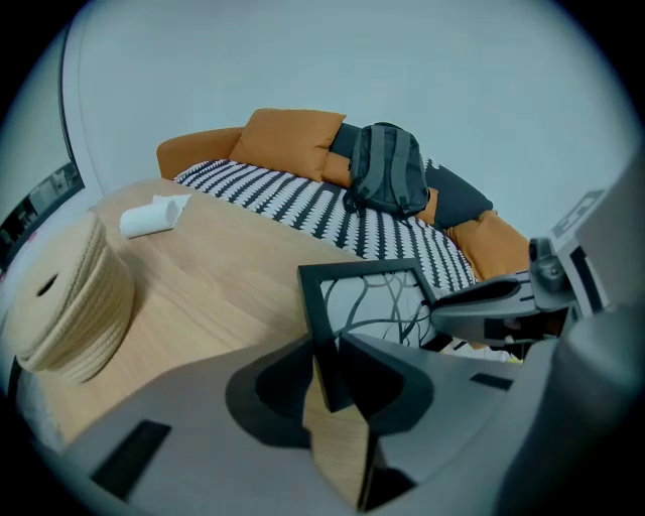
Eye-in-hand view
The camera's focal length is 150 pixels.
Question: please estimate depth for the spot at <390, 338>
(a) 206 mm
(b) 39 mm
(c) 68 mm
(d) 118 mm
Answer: d

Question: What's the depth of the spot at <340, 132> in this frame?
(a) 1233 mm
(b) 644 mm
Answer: b

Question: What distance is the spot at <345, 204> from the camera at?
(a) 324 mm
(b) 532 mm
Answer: b

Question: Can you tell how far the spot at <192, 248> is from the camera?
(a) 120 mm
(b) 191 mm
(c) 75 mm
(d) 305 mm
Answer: b

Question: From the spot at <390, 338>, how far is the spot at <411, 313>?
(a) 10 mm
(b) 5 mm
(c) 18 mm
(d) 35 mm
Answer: d

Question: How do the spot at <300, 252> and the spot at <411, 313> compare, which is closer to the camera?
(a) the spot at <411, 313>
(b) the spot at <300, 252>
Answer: a

